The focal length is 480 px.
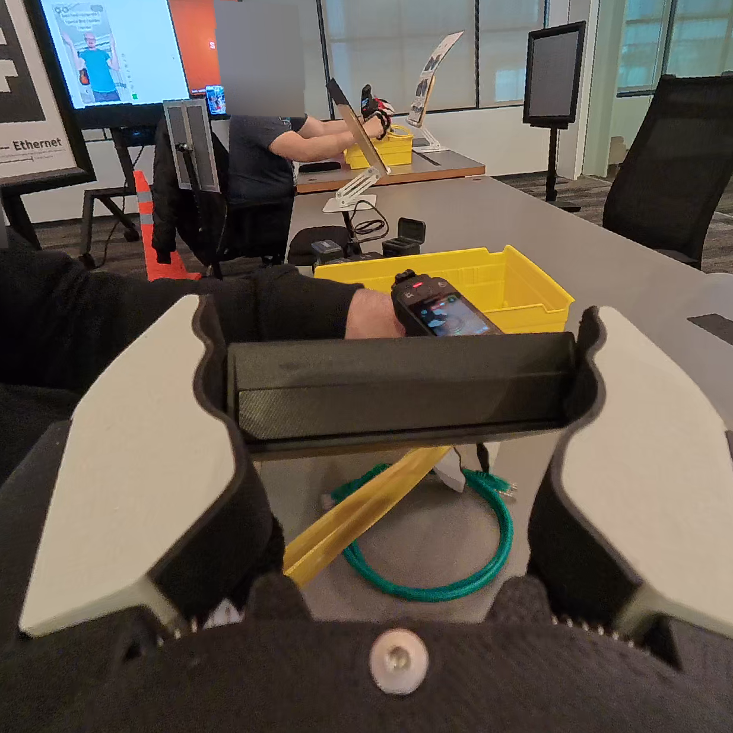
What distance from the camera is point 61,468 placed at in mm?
78

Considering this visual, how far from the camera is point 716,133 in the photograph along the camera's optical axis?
3.546 ft

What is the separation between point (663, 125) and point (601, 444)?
5.275 feet

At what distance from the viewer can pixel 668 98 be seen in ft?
4.141

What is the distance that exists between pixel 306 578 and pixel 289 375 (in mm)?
197

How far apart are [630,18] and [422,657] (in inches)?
238.07

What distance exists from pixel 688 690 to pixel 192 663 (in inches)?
1.97

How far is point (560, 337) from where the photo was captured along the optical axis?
0.370 ft

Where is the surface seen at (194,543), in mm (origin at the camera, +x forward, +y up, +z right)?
(68, -23, -22)

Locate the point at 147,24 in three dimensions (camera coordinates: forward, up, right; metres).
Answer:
(3.038, 2.219, -1.390)

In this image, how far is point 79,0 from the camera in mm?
2965

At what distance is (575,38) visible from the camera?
58.67 inches

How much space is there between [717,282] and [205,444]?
89.6 centimetres

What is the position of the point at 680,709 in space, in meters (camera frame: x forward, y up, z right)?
(0.047, -0.033, 0.031)

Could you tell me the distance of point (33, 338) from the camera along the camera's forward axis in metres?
0.413

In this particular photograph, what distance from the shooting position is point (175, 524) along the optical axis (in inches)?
2.75

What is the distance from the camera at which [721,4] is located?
4.266 meters
